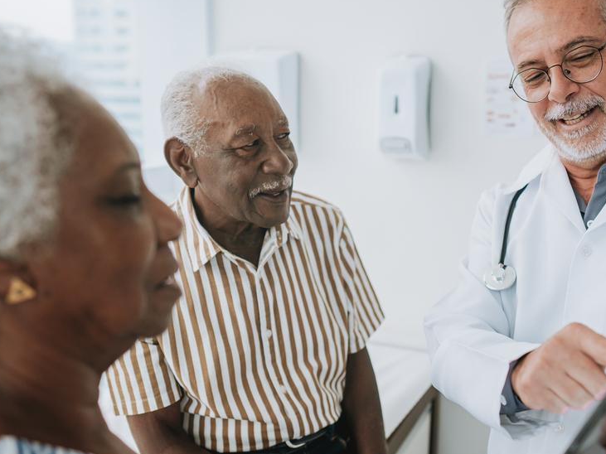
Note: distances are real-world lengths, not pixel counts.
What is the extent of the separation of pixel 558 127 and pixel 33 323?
103 cm

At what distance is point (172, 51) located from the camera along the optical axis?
250 centimetres

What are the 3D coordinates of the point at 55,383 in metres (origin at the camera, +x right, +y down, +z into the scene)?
(-0.24, 0.15, 0.67)

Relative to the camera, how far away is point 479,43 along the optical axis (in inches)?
79.6

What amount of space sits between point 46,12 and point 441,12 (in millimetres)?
1266

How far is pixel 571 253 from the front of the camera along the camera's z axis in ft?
4.12

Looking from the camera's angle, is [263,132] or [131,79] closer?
[263,132]

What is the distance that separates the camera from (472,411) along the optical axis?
3.88 feet

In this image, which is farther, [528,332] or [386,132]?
[386,132]

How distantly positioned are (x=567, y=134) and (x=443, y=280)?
1.01 metres

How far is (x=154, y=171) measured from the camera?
237 cm

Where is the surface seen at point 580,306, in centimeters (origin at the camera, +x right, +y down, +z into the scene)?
(53, 15, 121)

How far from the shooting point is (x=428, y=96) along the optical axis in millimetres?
2104

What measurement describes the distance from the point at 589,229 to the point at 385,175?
3.53ft

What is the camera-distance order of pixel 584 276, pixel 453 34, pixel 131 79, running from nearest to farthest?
pixel 584 276 → pixel 453 34 → pixel 131 79

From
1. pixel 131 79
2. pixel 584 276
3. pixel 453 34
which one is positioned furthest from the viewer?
pixel 131 79

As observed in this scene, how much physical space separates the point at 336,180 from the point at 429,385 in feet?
2.54

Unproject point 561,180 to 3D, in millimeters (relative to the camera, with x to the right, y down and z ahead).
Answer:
(533, -97, 1319)

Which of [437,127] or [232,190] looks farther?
[437,127]

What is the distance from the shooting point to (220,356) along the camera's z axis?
133cm

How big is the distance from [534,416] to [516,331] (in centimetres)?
20

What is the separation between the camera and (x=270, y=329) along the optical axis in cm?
138

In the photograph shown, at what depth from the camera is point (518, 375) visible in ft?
3.54
